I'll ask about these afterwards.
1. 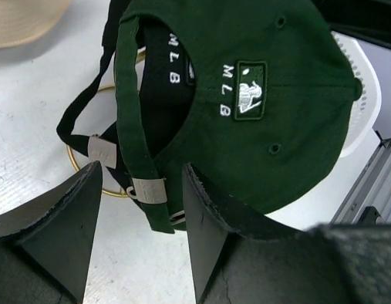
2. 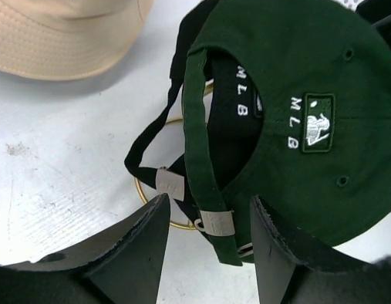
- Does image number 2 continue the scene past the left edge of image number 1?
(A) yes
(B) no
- A
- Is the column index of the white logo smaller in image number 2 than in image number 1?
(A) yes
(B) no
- B
